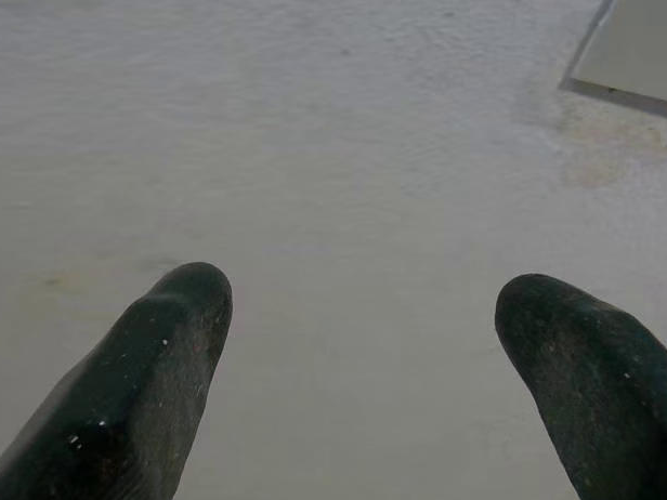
1. Work out which of the surface at (x=575, y=402) and the surface at (x=507, y=291) is closer to the camera.
surface at (x=575, y=402)
2. How far away from the viewer does the surface at (x=195, y=288) sit, in centimeters? Digits only.
9
3. Distance of the surface at (x=384, y=295) from camera < 75 centimeters? True or false?
True.
4. What's the range from the camera to the surface at (x=227, y=153), in centimeters? Digits only.
25
5. Guess how far the surface at (x=569, y=391) is from the lens. Answer in centimeters. Digits only.
8
